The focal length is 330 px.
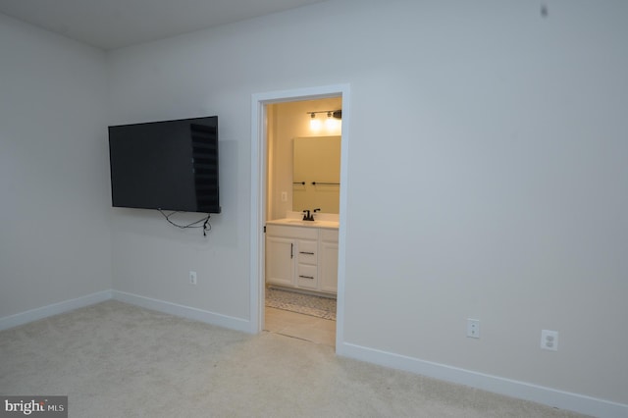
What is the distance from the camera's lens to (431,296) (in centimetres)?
223

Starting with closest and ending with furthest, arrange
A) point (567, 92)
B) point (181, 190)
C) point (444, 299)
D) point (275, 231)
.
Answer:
point (567, 92) → point (444, 299) → point (181, 190) → point (275, 231)

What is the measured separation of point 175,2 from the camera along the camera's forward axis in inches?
96.6

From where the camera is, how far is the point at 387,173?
2307 mm

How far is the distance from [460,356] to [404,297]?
50 cm

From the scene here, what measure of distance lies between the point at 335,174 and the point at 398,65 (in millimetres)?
1998

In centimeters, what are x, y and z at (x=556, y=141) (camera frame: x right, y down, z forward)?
(138, -38, 190)

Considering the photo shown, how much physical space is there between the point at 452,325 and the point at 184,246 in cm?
239

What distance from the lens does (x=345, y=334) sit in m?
2.51

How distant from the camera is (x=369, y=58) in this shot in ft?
7.59

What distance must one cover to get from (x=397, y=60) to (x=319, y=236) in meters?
2.06

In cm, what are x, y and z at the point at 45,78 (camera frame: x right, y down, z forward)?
(-244, -119, 304)

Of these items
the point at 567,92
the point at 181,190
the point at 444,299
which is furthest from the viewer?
the point at 181,190

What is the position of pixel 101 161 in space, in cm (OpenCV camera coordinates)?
(-227, -51, 357)

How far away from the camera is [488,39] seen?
2006 mm

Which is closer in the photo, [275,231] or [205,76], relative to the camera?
[205,76]

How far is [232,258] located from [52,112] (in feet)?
7.16

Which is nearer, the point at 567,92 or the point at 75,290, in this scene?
the point at 567,92

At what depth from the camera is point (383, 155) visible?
2.31 m

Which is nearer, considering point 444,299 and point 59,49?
point 444,299

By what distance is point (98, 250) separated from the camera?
140 inches

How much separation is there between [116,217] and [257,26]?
2.48 meters

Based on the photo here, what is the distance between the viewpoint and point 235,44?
2.79 meters
